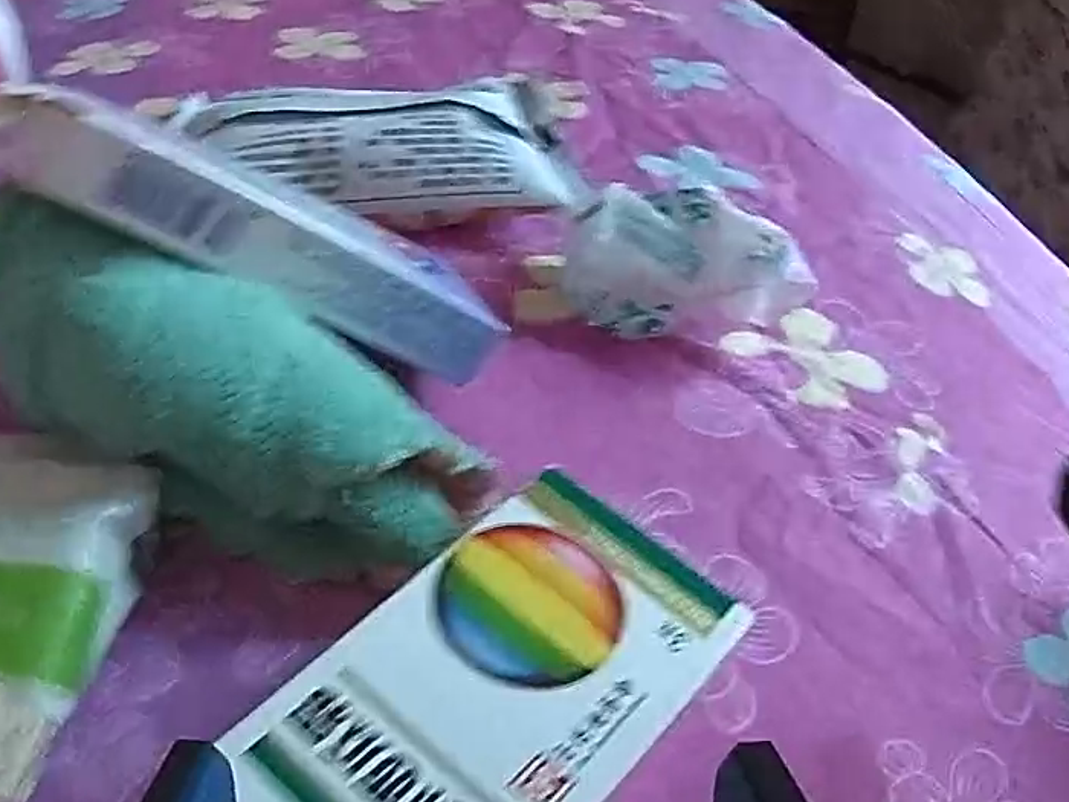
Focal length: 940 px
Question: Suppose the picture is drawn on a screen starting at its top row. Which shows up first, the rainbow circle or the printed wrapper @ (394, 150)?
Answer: the printed wrapper

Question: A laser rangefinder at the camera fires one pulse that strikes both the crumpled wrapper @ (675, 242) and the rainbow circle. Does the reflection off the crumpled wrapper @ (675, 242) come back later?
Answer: yes

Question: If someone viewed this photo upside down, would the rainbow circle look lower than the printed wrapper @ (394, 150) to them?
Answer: no

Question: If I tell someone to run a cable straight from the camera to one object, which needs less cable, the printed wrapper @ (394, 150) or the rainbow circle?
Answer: the rainbow circle

